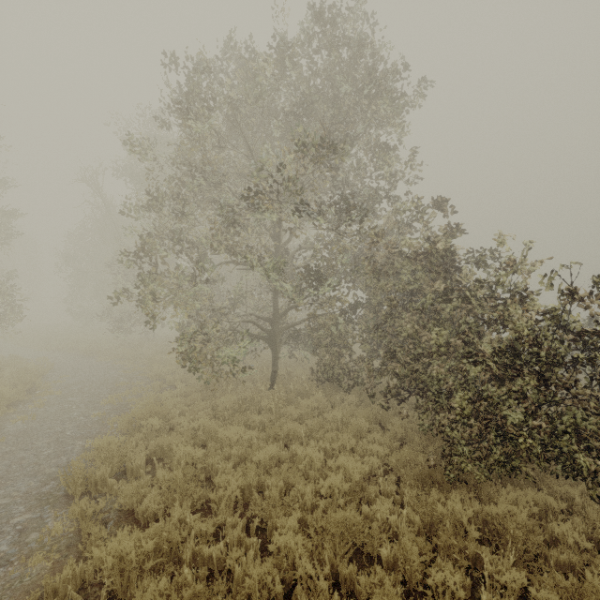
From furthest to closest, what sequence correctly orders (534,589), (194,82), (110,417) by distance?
(110,417) → (194,82) → (534,589)

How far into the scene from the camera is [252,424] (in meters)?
8.16

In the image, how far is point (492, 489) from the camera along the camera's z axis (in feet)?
17.2

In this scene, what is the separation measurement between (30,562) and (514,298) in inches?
333

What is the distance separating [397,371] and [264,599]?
5345 mm

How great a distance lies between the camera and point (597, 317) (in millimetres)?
9672

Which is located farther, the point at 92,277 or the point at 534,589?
the point at 92,277

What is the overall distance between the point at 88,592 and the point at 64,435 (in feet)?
17.8

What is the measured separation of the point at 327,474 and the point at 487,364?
357 cm

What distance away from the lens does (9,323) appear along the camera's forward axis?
50.4 feet

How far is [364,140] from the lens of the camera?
406 inches

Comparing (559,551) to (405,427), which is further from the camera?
(405,427)

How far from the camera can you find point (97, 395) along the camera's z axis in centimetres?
1107

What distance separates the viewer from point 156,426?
7.63m

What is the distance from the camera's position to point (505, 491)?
5066 mm

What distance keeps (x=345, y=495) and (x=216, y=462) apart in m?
2.60

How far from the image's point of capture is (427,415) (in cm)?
690

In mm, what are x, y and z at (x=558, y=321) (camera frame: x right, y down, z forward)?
(3720, 304, 4320)

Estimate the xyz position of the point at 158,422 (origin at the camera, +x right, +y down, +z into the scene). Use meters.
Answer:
(-3.59, 3.11, 7.64)

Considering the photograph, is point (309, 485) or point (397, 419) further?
point (397, 419)

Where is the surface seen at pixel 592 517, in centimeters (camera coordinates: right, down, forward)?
(449, 335, 462)

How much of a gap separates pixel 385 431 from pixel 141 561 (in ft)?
21.5

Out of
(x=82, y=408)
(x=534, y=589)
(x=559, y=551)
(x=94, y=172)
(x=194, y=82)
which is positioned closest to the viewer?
(x=534, y=589)
